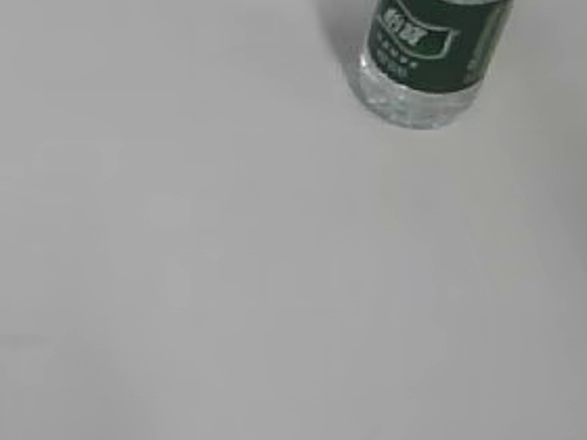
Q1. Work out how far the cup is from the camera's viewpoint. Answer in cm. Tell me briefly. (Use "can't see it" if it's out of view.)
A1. can't see it

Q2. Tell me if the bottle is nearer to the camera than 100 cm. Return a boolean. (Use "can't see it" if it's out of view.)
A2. true

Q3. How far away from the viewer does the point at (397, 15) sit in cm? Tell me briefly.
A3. About 47.2 cm.

